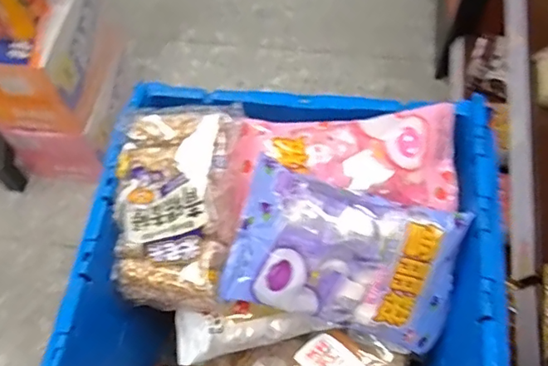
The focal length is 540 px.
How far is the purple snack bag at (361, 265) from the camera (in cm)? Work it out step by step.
Edges: (237, 228), (451, 291)
Real size ≈ 22.5 cm
Apparent size = sqrt((451 - 237)^2 + (291 - 228)^2) = 223 px
Distance = focal length * real size / apparent size = 540 * 22.5 / 223 = 54.5 cm
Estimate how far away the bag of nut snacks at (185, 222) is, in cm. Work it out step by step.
Edges: (184, 107), (172, 310)
Real size ≈ 21.6 cm
Apparent size = sqrt((184 - 172)^2 + (310 - 107)^2) = 203 px
Distance = focal length * real size / apparent size = 540 * 21.6 / 203 = 57.5 cm
